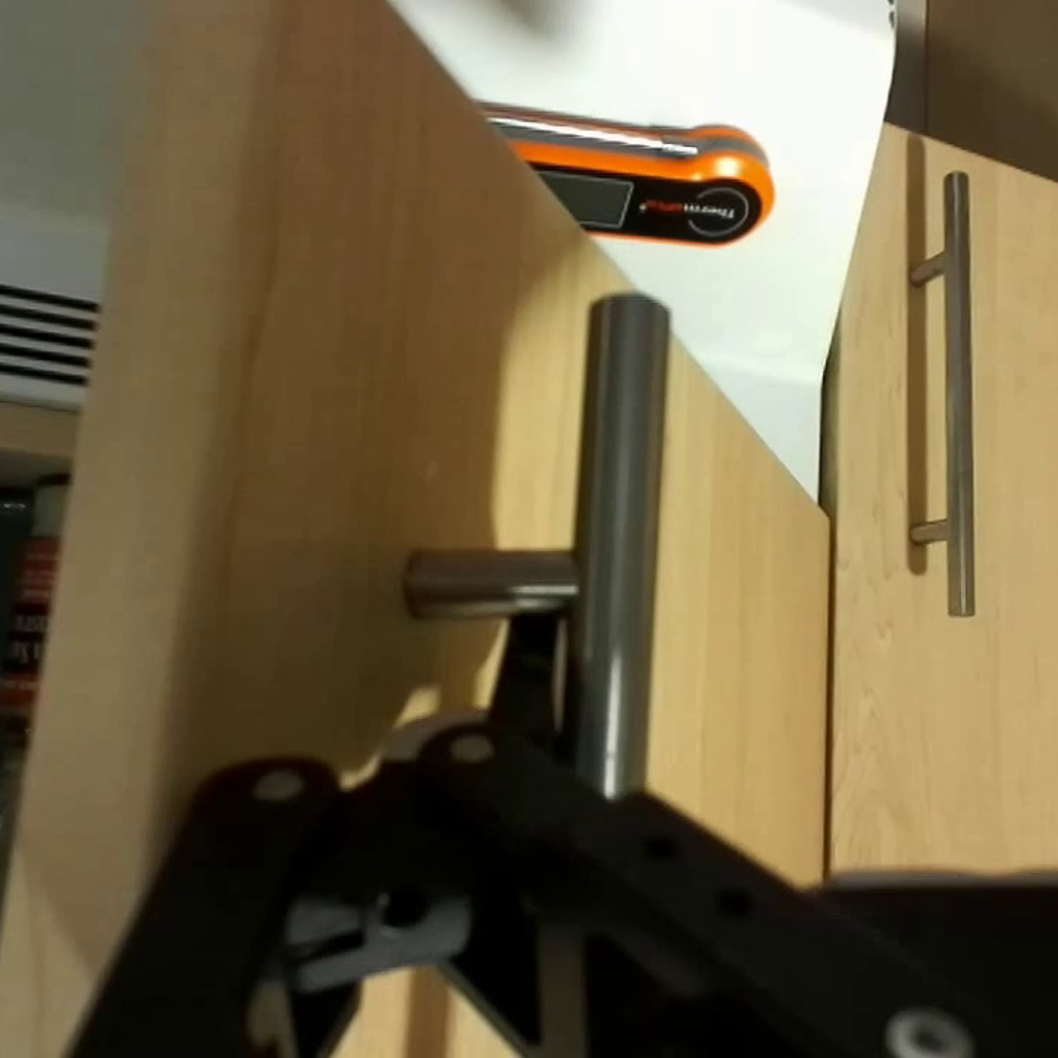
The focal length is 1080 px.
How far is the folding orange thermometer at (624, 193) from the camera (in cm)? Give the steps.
Actual size ≈ 3.6 cm
Edges: (621, 235), (631, 127)
Size in the image = √((631 - 621)² + (235 - 127)²) = 108 px
Depth = focal length × actual size / size in the image = 1080 × 3.6 / 108 = 36.0 cm
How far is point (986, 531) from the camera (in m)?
0.52
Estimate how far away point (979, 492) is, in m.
0.52
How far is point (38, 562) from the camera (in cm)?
38.3
